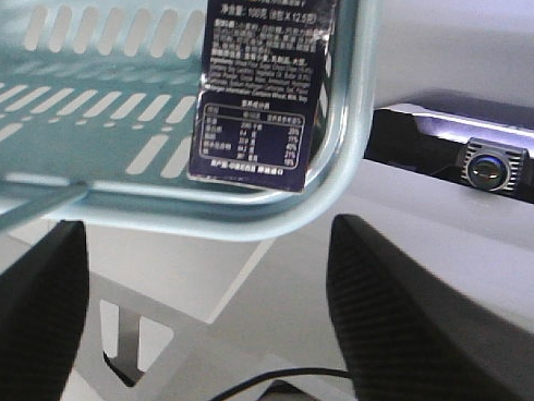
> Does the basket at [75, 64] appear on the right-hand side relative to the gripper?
No.
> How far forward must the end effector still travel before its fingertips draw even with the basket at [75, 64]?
About 247 millimeters.
